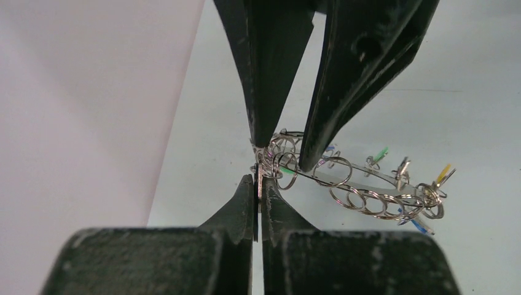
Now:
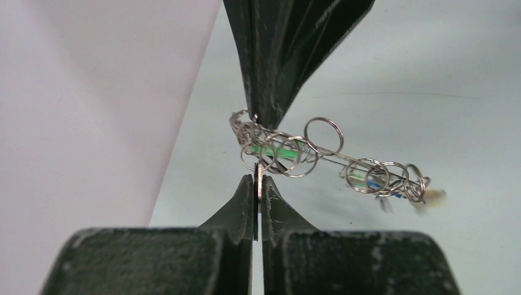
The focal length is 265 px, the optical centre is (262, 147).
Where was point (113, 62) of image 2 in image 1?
[96, 78]
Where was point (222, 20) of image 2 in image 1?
[203, 28]
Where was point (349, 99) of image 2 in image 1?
hidden
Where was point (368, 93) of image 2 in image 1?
hidden
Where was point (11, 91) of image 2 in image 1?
out of view
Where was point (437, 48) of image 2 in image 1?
hidden
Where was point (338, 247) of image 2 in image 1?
on the gripper
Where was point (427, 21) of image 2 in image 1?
hidden
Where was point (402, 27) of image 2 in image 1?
hidden
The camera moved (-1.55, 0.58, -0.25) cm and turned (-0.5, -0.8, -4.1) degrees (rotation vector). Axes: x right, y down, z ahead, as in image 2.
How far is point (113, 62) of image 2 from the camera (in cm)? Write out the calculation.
Match in image 1: (96, 78)
Lens distortion: small
With the camera's turn undone = (96, 78) rotated by (0.5, 0.8, 4.1) degrees = (106, 65)
Shift in x = 106 - 113 = -7 px, too small to triangulate
Depth by eye ~ 56.8 cm
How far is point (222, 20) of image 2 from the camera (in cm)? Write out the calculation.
Match in image 1: (203, 28)
Lens distortion: small
With the camera's turn undone = (203, 28) rotated by (0.5, 0.8, 4.1) degrees = (215, 22)
Shift in x = 215 - 222 = -7 px, too small to triangulate
Depth by eye ~ 69.9 cm
